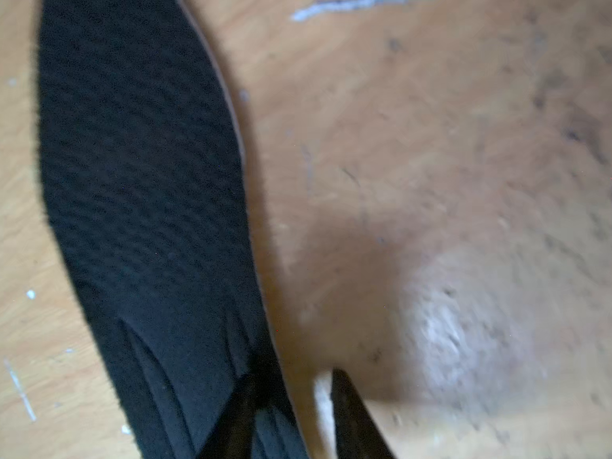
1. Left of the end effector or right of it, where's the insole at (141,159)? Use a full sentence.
Relative to the gripper, the insole at (141,159) is on the left.
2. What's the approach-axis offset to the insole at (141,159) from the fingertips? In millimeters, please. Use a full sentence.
The forward distance from the fingertips along the gripper's pointing direction to the insole at (141,159) is 32 millimeters.
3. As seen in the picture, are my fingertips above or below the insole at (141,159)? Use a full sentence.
In the picture, the fingertips are below the insole at (141,159).
